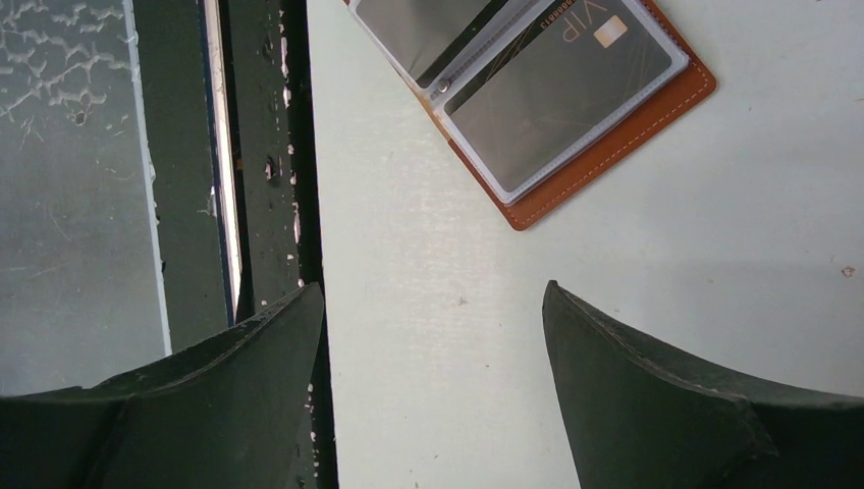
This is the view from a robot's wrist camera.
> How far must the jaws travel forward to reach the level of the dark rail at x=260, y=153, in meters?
around 0.130 meters
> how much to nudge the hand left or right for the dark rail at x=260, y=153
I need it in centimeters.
left by 10.5 centimeters
